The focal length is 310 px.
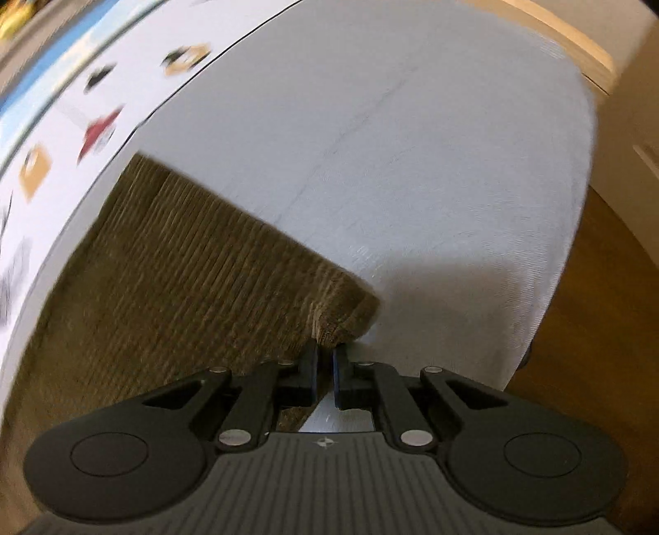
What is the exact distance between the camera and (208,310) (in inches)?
6.31

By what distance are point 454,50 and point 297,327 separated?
315 mm

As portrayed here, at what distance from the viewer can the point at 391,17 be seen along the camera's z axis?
10.22 inches

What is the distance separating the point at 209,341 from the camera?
155 millimetres

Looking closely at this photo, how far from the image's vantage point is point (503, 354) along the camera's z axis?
16.3 centimetres

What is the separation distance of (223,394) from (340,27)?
1.174 ft

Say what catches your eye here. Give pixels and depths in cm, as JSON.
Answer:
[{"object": "corduroy leg", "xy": [165, 268], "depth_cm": 16.8}]

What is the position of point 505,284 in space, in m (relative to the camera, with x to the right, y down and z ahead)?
(0.115, 0.004, 0.174)

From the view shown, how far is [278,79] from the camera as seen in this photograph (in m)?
0.234

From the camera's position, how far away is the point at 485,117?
21.0 centimetres

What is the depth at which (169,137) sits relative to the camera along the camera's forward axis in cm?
22.7

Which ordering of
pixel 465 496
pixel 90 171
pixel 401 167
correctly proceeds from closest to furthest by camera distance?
pixel 465 496
pixel 401 167
pixel 90 171

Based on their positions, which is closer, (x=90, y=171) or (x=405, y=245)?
(x=405, y=245)

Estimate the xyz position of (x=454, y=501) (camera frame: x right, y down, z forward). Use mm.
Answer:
(22, 38, 39)

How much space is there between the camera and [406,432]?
0.059 m

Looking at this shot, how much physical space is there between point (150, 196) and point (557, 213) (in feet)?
0.979

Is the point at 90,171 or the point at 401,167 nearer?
the point at 401,167

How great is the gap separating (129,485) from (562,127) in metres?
0.364
